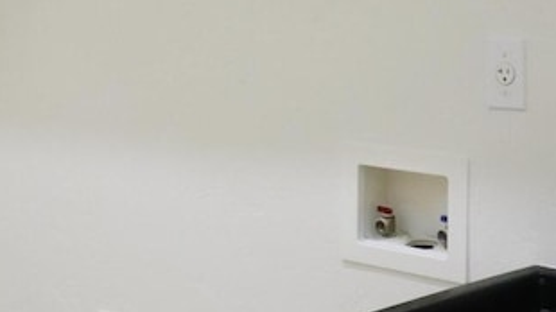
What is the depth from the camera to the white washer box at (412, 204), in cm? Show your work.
Edge pixels: (439, 156), (439, 284)
True size parallel to the image plane ≈ 20.8 cm
Size in pixels = 284 - 156 = 128 px
Focal length ≈ 1400 px
Distance = focal length * true size / size in pixels = 1400 * 20.8 / 128 = 227.5 cm
